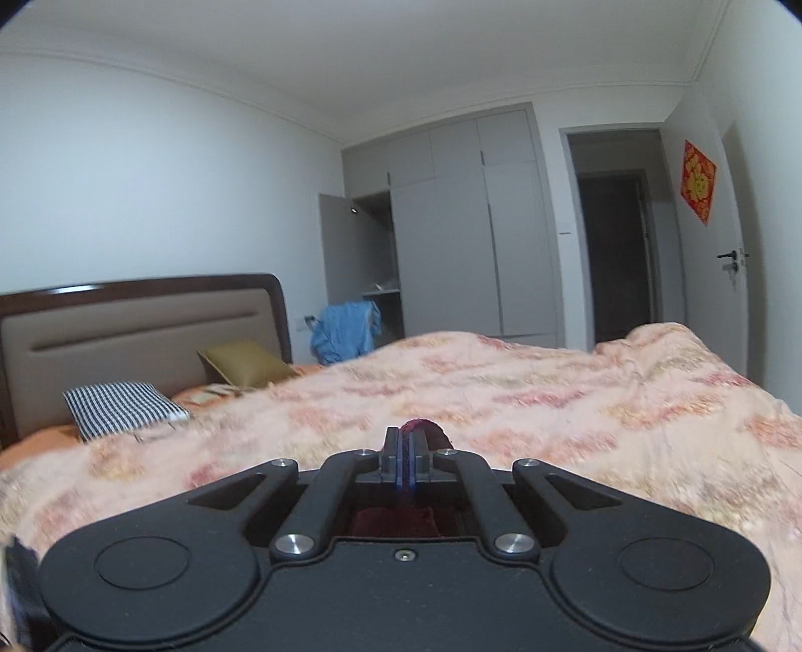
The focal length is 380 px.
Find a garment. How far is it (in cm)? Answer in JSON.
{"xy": [344, 333], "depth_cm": 278.9}
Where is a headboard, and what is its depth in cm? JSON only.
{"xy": [132, 311], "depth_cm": 140.0}
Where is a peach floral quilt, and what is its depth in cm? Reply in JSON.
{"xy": [647, 415], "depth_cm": 63.4}
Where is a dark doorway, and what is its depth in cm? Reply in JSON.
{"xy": [611, 197], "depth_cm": 353.0}
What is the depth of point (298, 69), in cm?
215.6
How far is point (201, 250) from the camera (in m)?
1.99
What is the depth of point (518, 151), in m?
2.54
